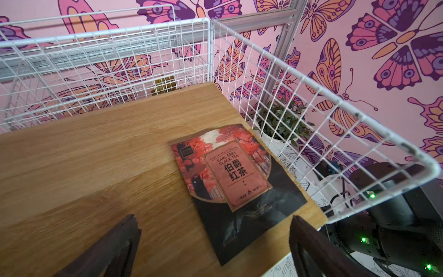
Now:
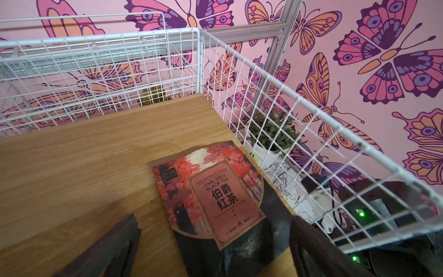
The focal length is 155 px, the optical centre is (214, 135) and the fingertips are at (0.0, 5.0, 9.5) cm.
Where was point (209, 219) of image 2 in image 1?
[222, 188]
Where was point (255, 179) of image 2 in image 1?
[263, 156]
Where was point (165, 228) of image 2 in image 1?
[185, 195]
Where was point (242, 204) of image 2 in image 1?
[251, 176]
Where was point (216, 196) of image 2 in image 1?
[228, 170]
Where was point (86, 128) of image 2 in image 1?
[110, 114]
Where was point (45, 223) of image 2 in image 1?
[86, 189]
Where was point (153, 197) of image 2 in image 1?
[172, 171]
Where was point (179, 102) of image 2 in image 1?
[191, 90]
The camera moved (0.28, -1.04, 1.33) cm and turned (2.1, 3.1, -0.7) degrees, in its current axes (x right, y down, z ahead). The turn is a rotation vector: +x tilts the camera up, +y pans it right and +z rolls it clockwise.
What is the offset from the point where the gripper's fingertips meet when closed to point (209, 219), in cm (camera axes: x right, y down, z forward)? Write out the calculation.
Same point in image 1: (222, 188)
Lens distortion: small
Corrected for the turn = (222, 188) rotated by (-2.1, -3.1, 0.7) degrees = (213, 194)
Shift in y = 194 - 219 = -25 px
Pixels from centre = 194 - 135 = 59 px
Depth = (focal length * move down - pixels from centre * move ahead) / shift = (155 * (-1.04) - 59 * 1.33) / (-25) = (-161.2 - 78.47) / (-25) = -239.67 / (-25) = 9.6 cm
Right of the camera: about -0.3 cm
Down from the camera: about 4.9 cm
From the fingertips = (right, down, depth) - fingertips = (-0.3, 4.9, 9.6) - (0.0, 5.0, 9.5) = (-0.3, -0.1, 0.1) cm
Would the fingertips close on that exact spot? yes
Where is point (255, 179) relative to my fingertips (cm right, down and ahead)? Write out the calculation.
Same point in image 1: (263, 156)
Lens distortion: small, but non-square pixels can throw off triangulation
Depth: about 12.7 cm
Right of the camera: about 3.3 cm
Down from the camera: about 3.4 cm
From the fingertips = (right, down, depth) - fingertips = (3.3, 3.4, 12.7) - (0.0, 5.0, 9.5) = (3.3, -1.6, 3.2) cm
Would the fingertips close on that exact spot? no
